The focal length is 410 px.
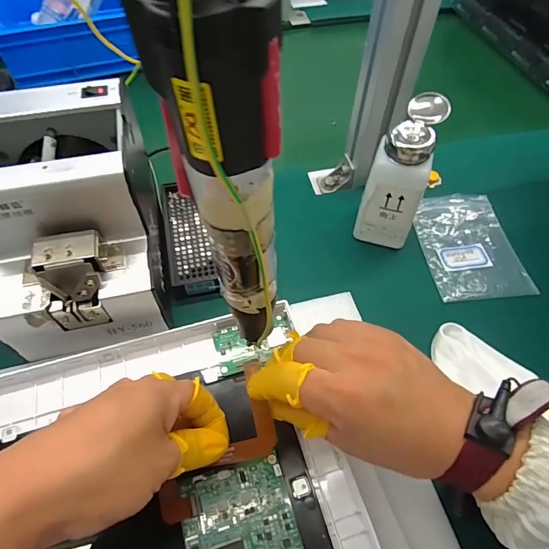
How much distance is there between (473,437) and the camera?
0.732ft

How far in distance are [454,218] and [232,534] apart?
0.37 m

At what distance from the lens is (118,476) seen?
0.19 metres

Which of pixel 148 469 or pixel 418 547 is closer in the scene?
pixel 148 469

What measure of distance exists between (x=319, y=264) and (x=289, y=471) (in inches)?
8.09

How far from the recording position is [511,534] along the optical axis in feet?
0.73

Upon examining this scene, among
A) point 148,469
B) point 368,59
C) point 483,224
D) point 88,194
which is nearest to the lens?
point 148,469

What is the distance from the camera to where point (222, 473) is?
27.7 centimetres

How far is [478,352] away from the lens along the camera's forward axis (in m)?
0.35

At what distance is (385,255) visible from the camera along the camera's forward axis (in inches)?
16.64

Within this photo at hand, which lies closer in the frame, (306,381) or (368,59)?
(306,381)

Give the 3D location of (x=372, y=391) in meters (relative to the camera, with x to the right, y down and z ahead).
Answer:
(0.052, 0.062, 0.216)

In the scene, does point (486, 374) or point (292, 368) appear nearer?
point (292, 368)

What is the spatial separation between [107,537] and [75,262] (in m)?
0.23

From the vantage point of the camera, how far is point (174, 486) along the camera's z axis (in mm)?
270

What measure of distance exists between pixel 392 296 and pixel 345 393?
0.20 metres

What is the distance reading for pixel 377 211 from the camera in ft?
1.27

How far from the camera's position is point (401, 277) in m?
0.41

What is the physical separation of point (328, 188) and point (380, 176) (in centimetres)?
11.9

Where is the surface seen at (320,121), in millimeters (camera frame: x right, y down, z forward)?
(92, -308, 817)

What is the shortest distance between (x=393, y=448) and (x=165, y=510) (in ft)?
0.50

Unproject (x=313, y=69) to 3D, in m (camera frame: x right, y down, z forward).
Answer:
(0.074, -0.389, 0.767)

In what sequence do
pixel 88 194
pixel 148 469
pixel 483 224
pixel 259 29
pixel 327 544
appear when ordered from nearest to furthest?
pixel 259 29 < pixel 148 469 < pixel 327 544 < pixel 88 194 < pixel 483 224
